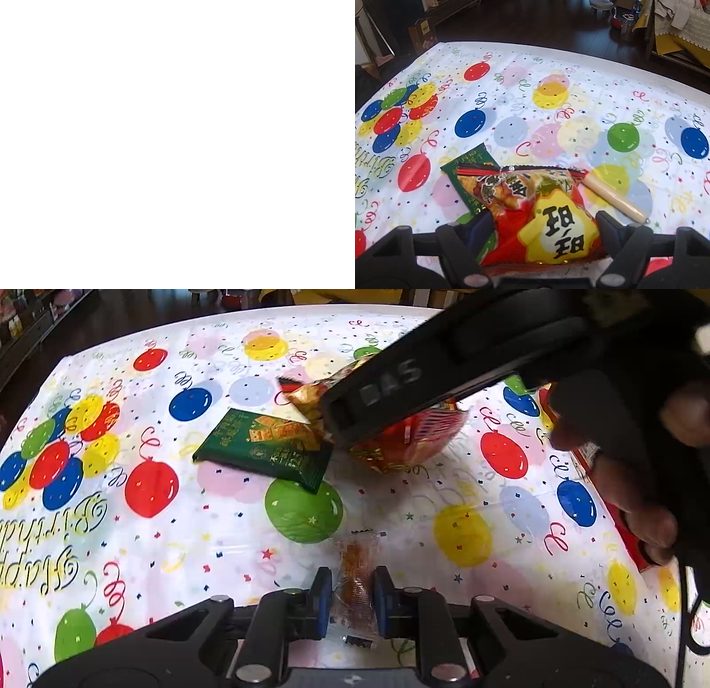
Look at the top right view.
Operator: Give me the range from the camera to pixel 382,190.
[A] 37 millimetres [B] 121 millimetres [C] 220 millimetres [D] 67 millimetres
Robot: C
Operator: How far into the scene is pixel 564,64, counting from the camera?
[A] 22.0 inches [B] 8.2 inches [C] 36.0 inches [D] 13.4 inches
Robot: D
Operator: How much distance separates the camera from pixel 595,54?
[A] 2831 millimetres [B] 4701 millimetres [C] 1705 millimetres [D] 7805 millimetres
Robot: C
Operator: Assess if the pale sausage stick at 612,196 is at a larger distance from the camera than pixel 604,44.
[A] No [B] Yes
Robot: A
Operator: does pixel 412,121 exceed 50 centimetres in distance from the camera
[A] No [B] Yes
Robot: A
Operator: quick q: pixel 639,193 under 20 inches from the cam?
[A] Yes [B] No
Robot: A
